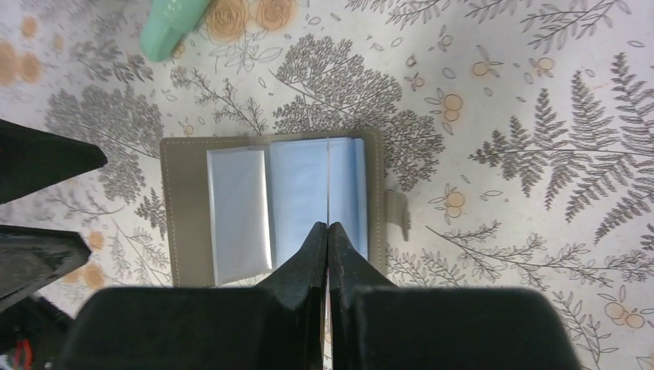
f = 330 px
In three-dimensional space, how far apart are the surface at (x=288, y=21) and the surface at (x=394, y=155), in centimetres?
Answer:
About 12.1 centimeters
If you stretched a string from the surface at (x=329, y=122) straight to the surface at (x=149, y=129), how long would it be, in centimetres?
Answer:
About 16.7 centimeters
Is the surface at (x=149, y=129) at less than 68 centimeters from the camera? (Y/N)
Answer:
Y
